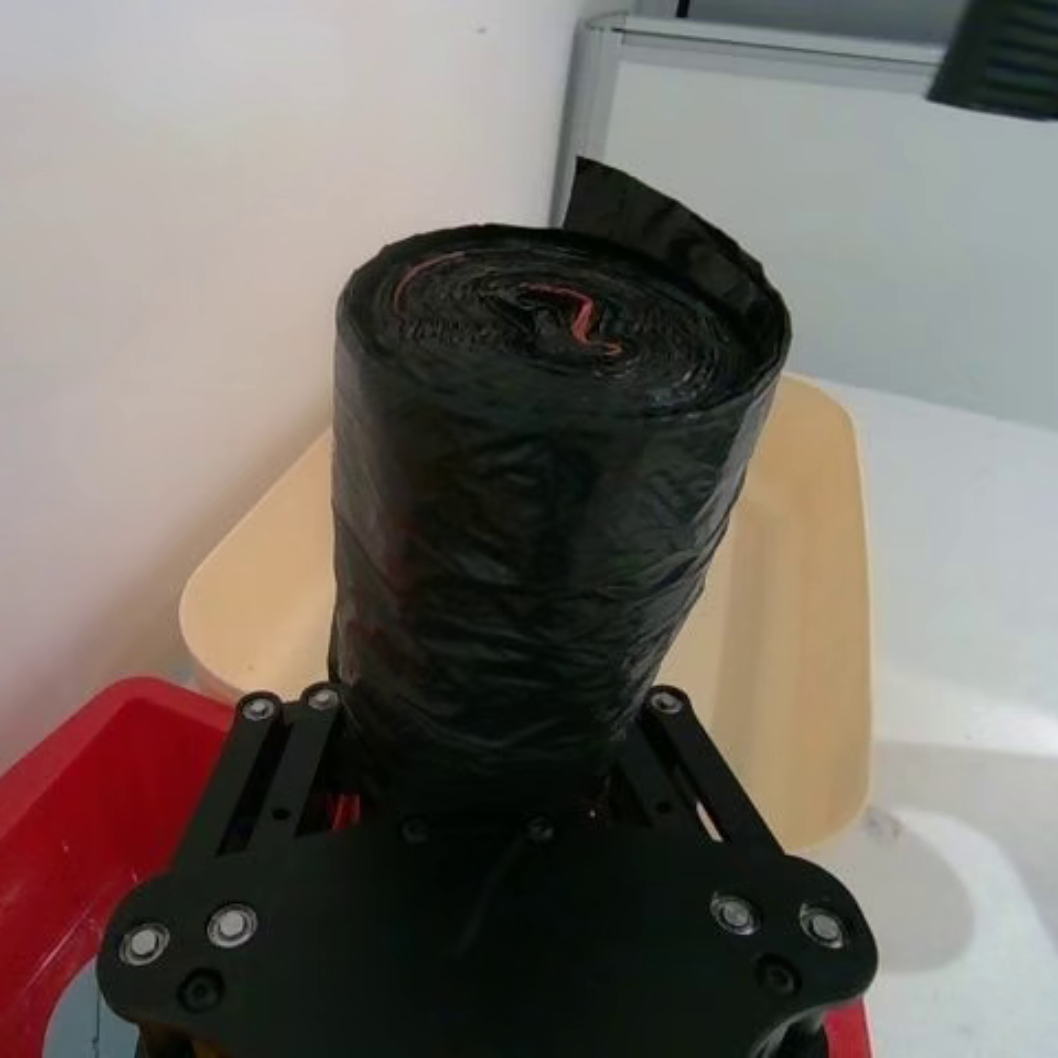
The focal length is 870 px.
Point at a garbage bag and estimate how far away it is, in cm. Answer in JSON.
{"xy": [552, 395], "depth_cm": 8.4}
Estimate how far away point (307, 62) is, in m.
0.37
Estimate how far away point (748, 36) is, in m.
0.66
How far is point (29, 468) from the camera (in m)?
0.28
